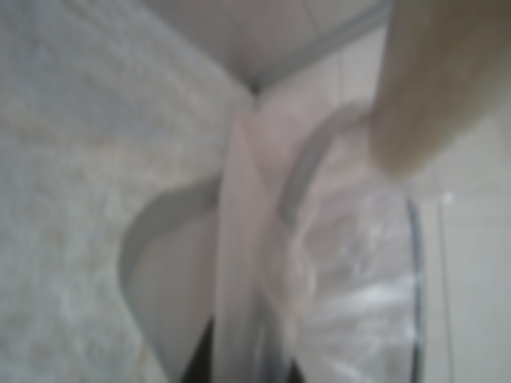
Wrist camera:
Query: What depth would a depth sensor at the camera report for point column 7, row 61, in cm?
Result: 21.5cm
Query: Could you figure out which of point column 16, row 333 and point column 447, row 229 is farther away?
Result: Point column 447, row 229
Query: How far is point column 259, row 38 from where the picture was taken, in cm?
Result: 49.1cm
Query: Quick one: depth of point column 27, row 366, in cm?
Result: 19.4cm
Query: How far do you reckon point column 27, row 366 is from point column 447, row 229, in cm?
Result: 52.6cm
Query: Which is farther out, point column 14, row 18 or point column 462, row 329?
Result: Point column 462, row 329
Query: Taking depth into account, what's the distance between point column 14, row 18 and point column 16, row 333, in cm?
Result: 31.4cm
